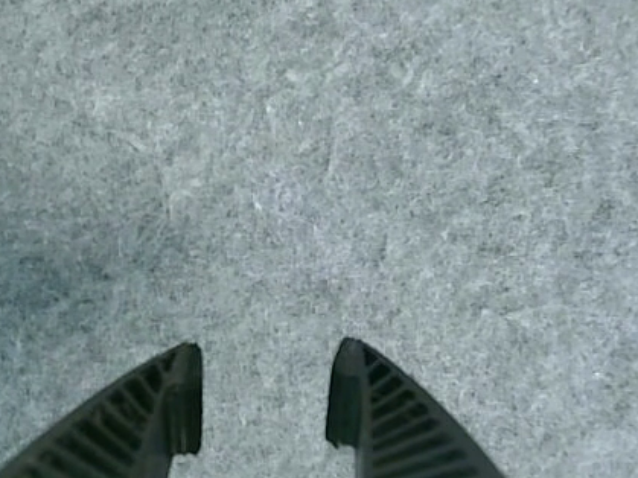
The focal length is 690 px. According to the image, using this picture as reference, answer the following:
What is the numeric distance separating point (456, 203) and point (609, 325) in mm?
54

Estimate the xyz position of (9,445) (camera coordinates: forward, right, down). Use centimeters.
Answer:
(21.5, -9.8, 6.6)

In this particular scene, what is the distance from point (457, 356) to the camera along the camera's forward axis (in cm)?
20.4

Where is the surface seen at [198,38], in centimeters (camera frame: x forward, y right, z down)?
(20.9, -3.7, -6.1)

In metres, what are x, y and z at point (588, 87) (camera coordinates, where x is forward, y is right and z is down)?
(0.201, 0.075, -0.042)

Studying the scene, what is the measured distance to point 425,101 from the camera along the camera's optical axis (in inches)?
8.04

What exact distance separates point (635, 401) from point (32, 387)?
0.586 ft

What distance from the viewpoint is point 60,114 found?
0.213 metres

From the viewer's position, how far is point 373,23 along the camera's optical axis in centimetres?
20.5

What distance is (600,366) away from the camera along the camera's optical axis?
20.1 centimetres

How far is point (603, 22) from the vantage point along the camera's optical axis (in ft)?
0.657

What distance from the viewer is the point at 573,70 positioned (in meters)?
0.201

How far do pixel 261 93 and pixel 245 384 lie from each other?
88 millimetres

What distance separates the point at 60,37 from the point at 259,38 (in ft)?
0.209

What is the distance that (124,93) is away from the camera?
0.692 feet

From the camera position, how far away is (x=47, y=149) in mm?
213

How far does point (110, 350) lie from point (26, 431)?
0.038 meters

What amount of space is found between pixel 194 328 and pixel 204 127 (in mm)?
62

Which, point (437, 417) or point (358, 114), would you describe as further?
point (358, 114)

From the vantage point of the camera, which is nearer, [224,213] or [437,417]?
[437,417]
